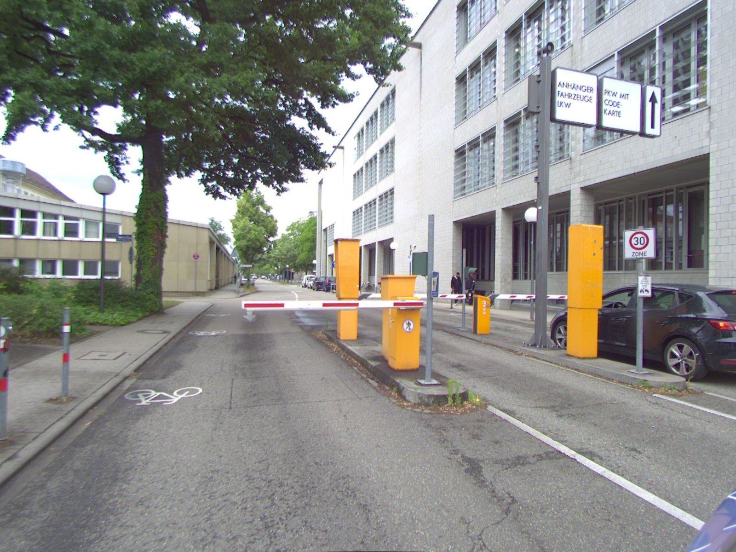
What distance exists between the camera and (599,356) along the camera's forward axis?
8.68 m

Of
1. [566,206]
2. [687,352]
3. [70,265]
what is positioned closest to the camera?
[687,352]

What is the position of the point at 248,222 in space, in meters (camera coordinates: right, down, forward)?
(-12.11, -5.25, 46.50)

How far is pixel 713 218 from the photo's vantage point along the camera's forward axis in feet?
38.8

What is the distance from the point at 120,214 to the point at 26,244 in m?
5.88

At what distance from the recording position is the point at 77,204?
31038mm

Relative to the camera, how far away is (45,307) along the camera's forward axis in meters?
9.05

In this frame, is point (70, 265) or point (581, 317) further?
point (70, 265)

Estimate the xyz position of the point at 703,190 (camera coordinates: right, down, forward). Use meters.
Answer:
(13.48, -3.30, 18.11)

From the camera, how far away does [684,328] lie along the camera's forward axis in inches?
272

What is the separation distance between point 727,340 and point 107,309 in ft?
48.3

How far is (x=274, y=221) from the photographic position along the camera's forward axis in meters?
49.1

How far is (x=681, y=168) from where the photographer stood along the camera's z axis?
13.8 metres

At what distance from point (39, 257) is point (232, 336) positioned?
27.0 metres

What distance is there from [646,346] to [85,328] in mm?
11485

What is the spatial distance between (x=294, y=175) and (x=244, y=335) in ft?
39.8

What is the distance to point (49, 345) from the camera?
847 centimetres

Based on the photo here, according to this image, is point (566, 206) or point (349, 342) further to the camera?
point (566, 206)

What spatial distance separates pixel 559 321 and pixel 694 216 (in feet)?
42.3

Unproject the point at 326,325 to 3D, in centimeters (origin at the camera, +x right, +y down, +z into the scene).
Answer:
(-107, 123, 1181)

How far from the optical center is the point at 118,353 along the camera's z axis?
26.7ft

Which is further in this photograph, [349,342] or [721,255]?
[721,255]

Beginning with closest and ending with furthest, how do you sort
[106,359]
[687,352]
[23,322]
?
[687,352] → [106,359] → [23,322]
